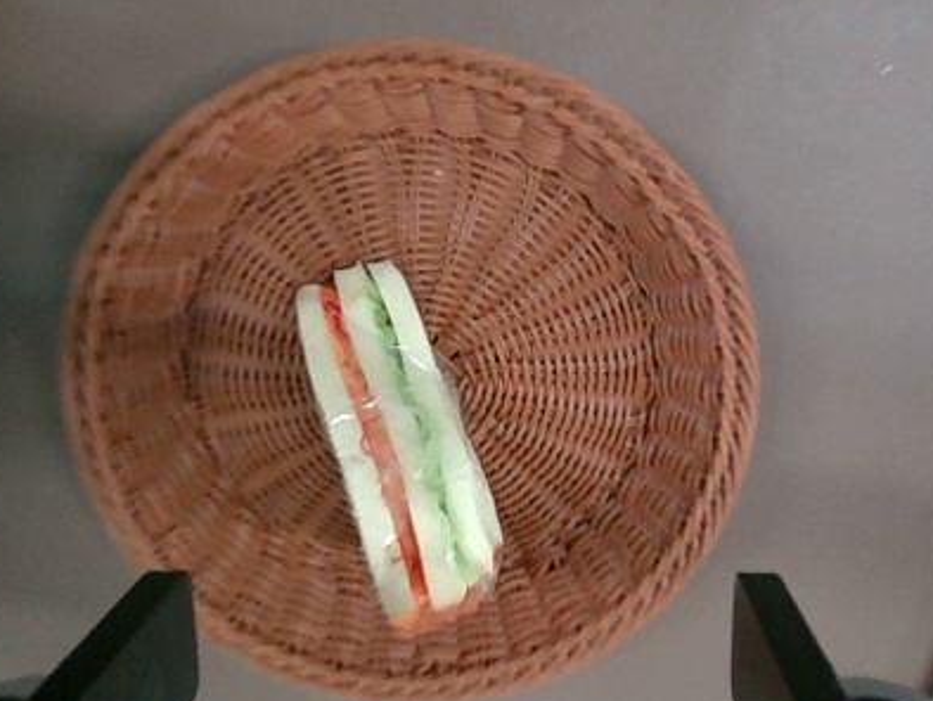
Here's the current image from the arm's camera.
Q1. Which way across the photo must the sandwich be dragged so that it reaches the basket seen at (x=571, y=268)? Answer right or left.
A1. right

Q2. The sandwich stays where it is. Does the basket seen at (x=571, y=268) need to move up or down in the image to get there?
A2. down

